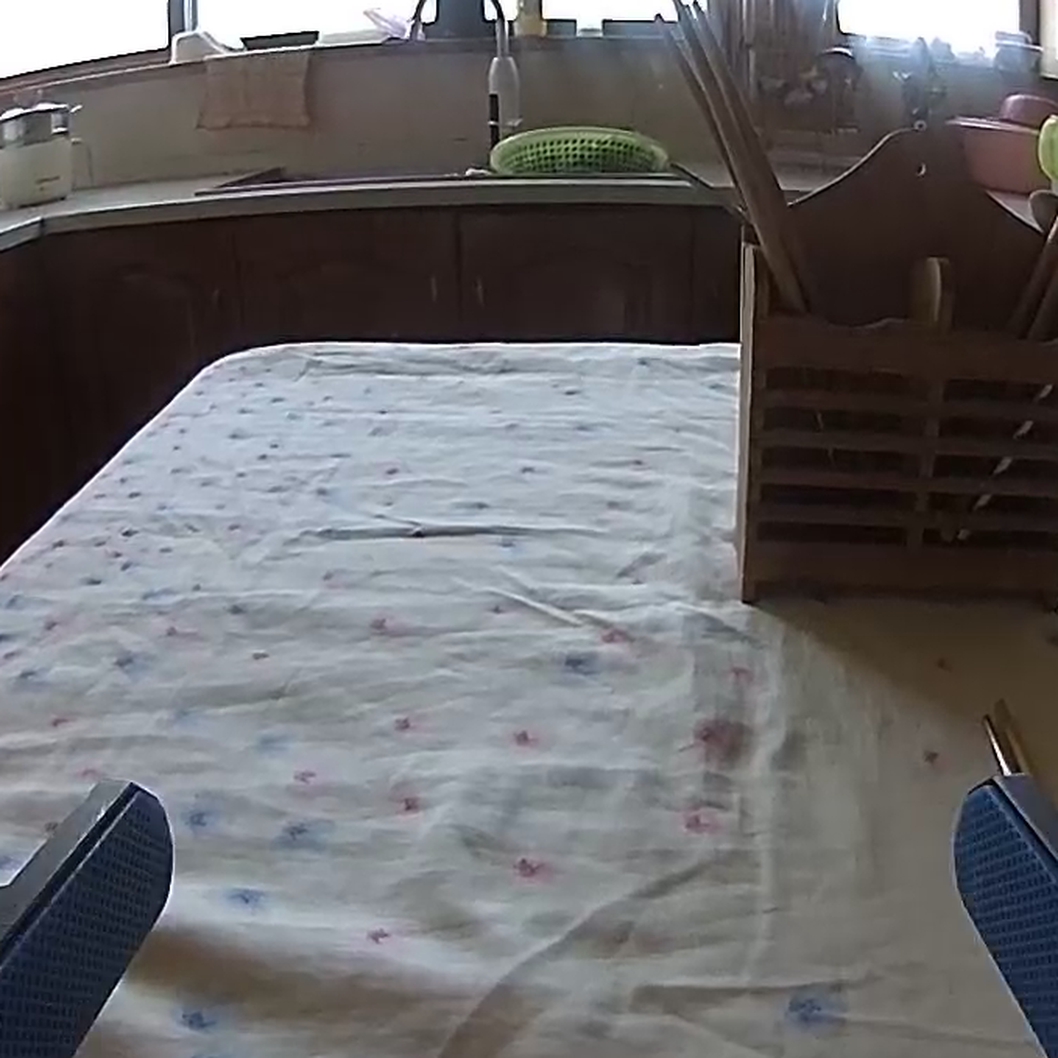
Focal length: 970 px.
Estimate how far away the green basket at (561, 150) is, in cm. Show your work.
Actual size ≈ 28.3 cm
Edges: (491, 151), (666, 151)
Apparent size = 666 - 491 = 175 px
Distance = focal length * actual size / apparent size = 970 * 28.3 / 175 = 156.9 cm
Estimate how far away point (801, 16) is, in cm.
155.4
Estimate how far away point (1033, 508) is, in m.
0.348
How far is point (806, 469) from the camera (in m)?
0.352
